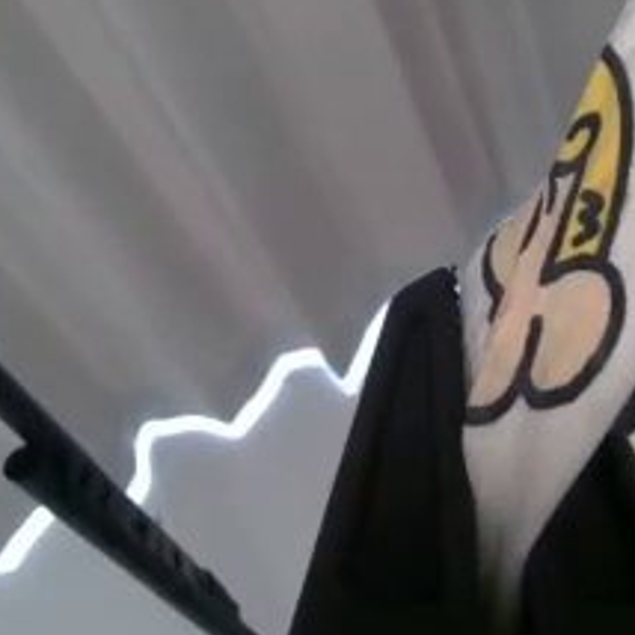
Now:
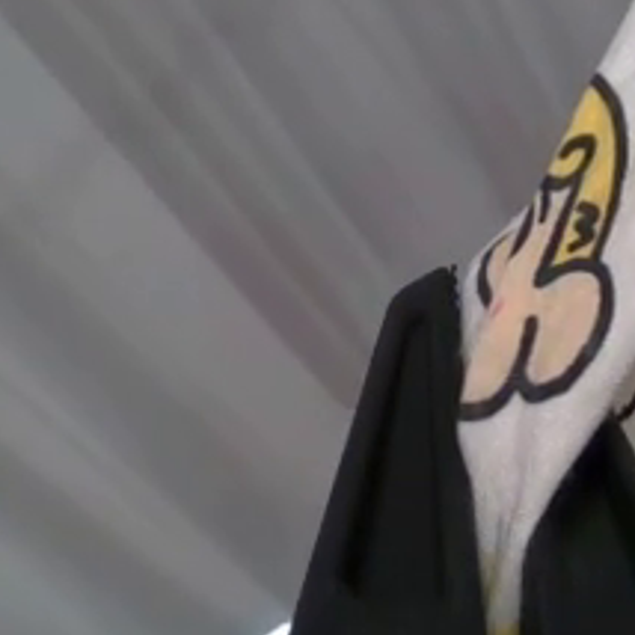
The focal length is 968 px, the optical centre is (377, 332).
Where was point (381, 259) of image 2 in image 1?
[515, 21]
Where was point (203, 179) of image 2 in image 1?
out of view
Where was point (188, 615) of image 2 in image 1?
[218, 312]
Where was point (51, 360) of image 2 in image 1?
[157, 25]
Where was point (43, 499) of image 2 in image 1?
[112, 163]
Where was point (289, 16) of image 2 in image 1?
out of view
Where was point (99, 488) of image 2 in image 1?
[169, 168]
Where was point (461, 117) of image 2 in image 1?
out of view
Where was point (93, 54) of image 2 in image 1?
out of view
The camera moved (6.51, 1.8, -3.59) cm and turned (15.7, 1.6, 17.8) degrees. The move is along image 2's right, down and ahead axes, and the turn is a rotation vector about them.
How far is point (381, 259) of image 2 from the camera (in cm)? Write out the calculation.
In image 1: (515, 21)
Lens distortion: small
Without the rotation = (515, 21) rotated by (-15.7, -1.6, -17.8) degrees = (425, 271)
Disparity in x = 425 - 381 = 44 px
Pixels from centre = 425 - 377 = 48 px
Depth = (focal length · move right - pixels from centre · move ahead) / disparity = (968 · 6.51 - 48 · (-3.59)) / 44 = (6301.68 - (-172.32)) / 44 = 6474 / 44 = 147.1 cm
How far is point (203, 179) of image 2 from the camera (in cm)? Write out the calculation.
In image 1: out of view, so can't triangulate
Depth ≈ 126.2 cm
